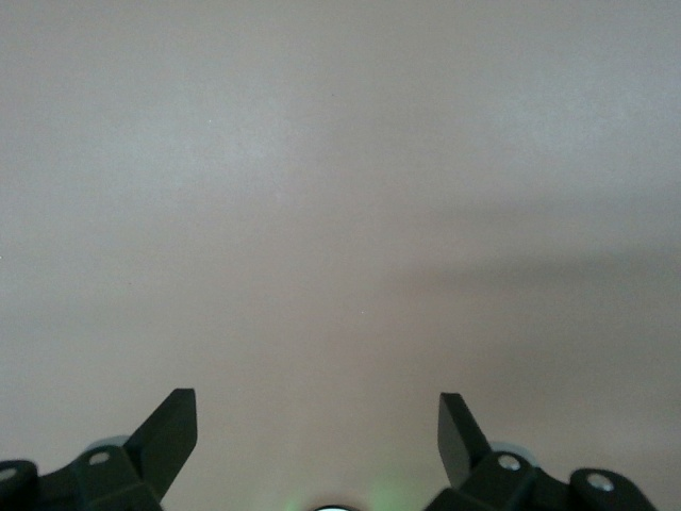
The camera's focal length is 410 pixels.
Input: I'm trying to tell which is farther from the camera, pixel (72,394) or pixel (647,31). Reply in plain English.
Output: Pixel (72,394) is the farther one.
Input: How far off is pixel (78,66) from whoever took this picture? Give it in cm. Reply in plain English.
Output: Roughly 55.1 cm from the viewpoint.
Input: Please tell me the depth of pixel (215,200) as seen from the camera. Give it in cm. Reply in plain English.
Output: Roughly 58.2 cm from the viewpoint.
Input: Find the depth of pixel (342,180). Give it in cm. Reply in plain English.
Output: It's roughly 57.1 cm from the lens.
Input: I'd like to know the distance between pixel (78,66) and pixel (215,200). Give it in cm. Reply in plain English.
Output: 25.2 cm or so.
